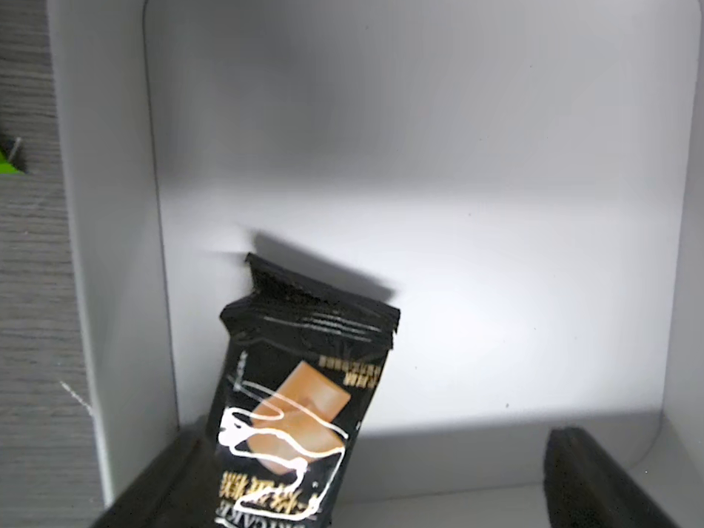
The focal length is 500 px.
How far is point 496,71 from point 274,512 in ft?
0.48

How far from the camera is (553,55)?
156 mm

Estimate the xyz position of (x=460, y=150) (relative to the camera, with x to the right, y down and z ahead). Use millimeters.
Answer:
(37, -37, 164)

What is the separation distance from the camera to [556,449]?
102mm

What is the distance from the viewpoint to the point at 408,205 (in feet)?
0.55

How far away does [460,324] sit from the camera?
0.18 metres

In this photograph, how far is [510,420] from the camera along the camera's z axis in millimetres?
199

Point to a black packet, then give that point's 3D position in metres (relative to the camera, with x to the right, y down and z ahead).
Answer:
[293,426], at (-0.016, 0.042, 0.153)

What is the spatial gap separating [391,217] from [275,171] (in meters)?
0.04

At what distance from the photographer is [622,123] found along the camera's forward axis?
16.6cm

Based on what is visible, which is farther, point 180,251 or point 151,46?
point 180,251

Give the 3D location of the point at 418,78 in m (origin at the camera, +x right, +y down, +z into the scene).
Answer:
(0.022, -0.057, 0.155)

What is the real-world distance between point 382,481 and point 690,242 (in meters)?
0.14

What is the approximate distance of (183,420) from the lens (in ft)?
0.62

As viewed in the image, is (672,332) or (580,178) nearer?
(580,178)

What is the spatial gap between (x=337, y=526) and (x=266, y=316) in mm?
83

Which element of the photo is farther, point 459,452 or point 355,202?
point 459,452

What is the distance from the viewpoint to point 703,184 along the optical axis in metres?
0.17
